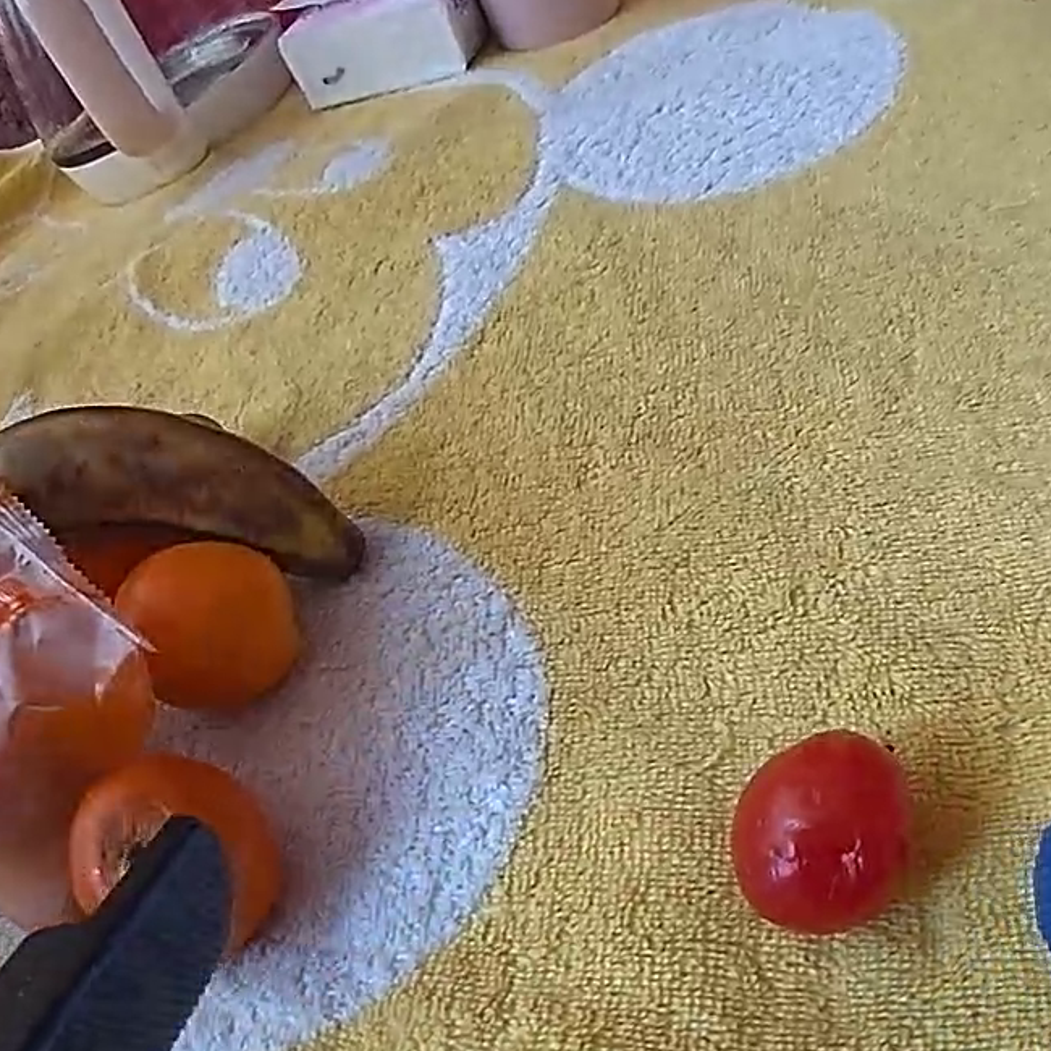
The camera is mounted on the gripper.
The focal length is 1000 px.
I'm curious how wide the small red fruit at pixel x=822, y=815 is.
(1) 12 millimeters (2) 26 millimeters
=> (2) 26 millimeters
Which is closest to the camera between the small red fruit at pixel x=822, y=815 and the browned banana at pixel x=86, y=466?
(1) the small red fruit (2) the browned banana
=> (1) the small red fruit
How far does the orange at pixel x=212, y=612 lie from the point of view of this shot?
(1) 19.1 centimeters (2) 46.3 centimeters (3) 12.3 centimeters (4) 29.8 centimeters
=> (1) 19.1 centimeters
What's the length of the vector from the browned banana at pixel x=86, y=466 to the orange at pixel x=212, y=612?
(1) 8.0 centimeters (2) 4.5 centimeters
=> (2) 4.5 centimeters
